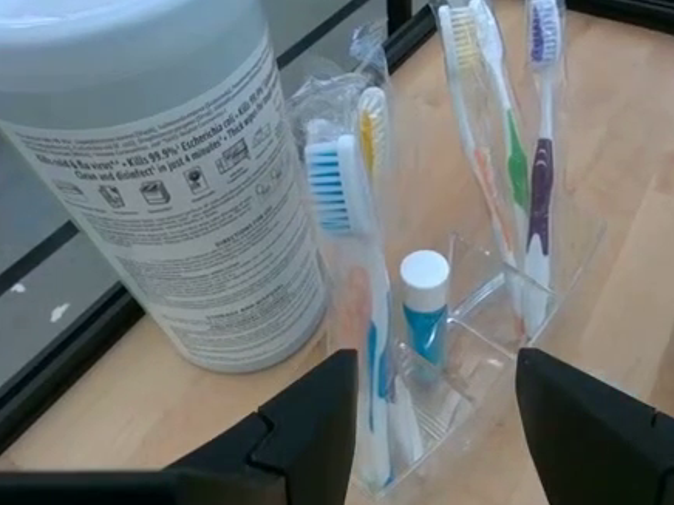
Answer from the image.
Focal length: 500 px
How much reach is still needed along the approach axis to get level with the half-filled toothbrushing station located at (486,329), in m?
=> 0.185
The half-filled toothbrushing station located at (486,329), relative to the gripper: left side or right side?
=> right
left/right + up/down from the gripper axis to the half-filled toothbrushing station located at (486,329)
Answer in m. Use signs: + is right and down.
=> (0.049, 0.081)
